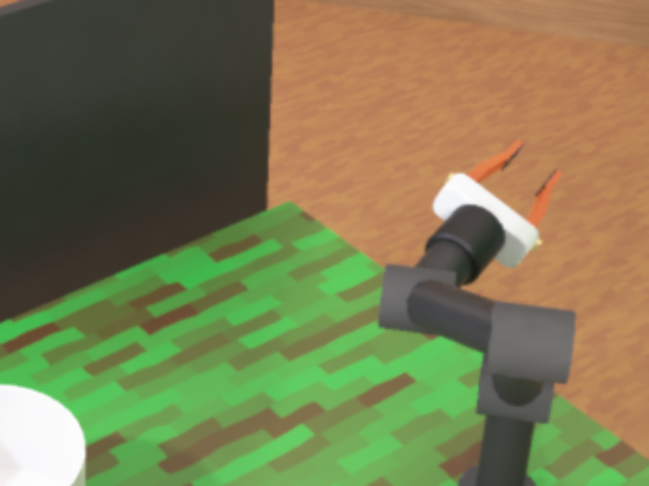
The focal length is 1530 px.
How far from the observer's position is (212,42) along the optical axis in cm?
192.1

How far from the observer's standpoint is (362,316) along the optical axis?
187.4 centimetres

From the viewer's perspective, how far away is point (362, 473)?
1.652m

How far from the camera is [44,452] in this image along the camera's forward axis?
159.6 cm

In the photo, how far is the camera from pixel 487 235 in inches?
61.70

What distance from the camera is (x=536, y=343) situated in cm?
131.6

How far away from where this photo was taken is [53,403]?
1547mm

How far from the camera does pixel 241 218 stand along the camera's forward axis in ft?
6.955

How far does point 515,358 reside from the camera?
1.321 metres
